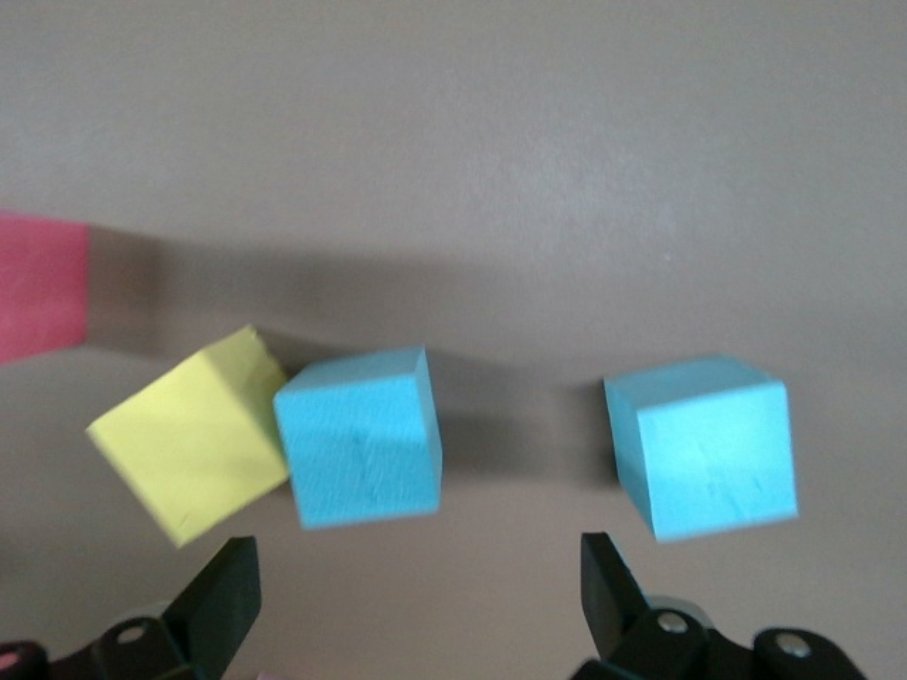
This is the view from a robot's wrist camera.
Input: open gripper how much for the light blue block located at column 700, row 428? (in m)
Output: 0.074 m
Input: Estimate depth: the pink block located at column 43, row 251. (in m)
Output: 0.237 m
